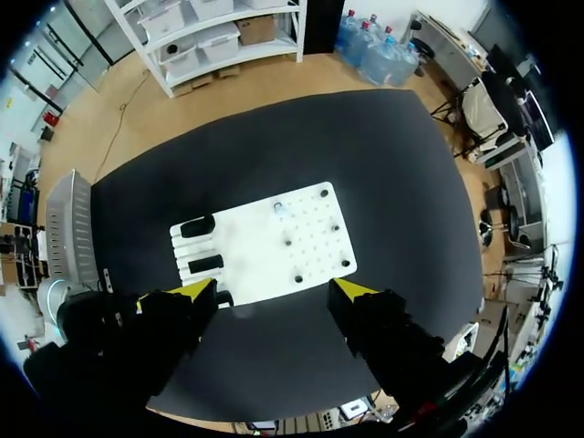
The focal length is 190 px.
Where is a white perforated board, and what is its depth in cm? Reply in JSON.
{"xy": [262, 268], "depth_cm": 29.8}
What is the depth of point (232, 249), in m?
0.303
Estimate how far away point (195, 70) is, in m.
1.086
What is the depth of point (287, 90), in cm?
122.6
